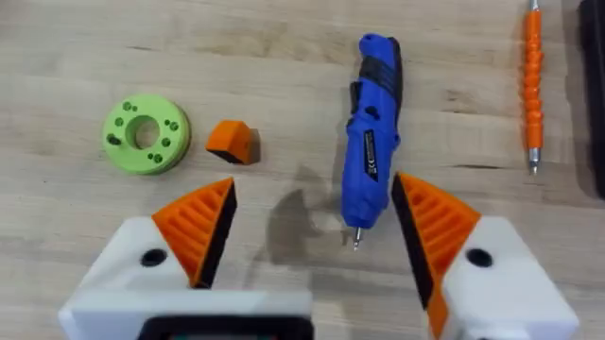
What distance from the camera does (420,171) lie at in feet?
1.243

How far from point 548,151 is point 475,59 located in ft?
0.429

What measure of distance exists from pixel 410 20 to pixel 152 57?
1.005ft

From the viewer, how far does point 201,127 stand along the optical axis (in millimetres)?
393

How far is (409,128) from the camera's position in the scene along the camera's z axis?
38.7 centimetres

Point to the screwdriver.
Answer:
[371,142]

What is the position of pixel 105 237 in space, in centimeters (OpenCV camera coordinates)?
(-22.1, 8.0, 37.9)

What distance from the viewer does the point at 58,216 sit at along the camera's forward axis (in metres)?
0.383

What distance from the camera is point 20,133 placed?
0.397 metres

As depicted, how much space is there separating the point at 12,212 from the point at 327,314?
36.5 cm

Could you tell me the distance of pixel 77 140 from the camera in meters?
0.394

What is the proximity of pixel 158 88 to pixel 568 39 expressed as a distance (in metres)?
0.478

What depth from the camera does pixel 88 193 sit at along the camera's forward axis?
0.386m

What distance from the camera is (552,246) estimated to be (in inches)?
14.38

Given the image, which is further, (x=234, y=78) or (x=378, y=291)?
(x=234, y=78)

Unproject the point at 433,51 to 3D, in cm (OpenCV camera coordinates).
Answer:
(14.6, -13.1, 40.0)

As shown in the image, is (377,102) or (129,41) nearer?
(377,102)

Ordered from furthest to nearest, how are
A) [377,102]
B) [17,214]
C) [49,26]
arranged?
[49,26], [17,214], [377,102]
